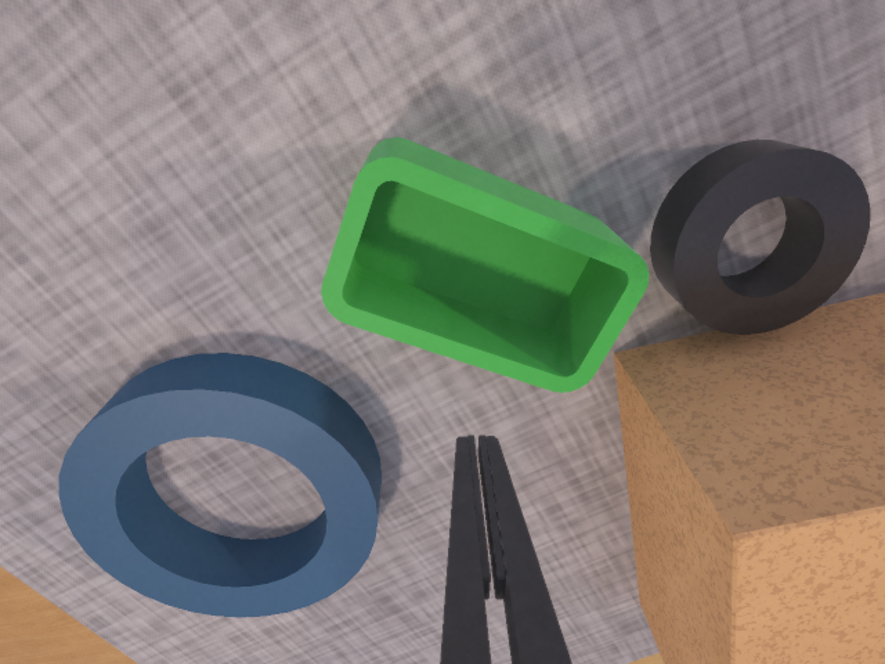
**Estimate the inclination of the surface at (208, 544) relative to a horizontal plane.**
90 deg

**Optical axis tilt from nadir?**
27 deg

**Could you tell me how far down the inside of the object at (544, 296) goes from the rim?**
0.031 m

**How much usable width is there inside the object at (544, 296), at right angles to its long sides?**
0.036 m

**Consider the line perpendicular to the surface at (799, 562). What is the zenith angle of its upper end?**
0 deg

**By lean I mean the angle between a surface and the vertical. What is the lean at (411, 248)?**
90 deg

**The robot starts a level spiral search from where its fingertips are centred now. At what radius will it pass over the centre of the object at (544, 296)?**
0.018 m

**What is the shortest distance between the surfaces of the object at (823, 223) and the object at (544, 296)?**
0.015 m

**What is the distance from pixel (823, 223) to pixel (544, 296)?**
0.085 m

